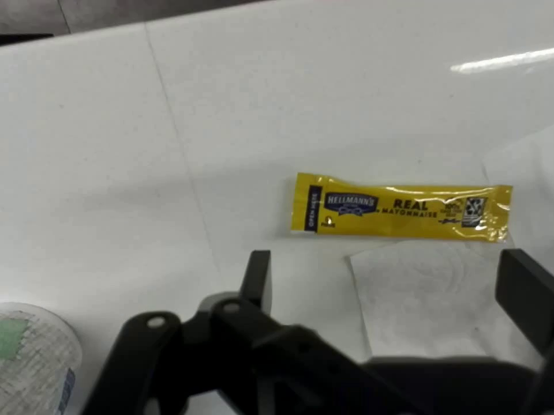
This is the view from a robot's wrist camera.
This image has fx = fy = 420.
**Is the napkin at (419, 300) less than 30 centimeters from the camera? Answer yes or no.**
yes

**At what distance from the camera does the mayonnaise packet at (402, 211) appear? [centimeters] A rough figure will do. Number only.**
20

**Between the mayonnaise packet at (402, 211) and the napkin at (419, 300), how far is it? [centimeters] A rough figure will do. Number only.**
6

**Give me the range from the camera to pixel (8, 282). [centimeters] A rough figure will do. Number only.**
22

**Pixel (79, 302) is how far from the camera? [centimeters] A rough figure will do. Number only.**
22

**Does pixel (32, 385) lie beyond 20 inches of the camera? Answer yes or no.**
no

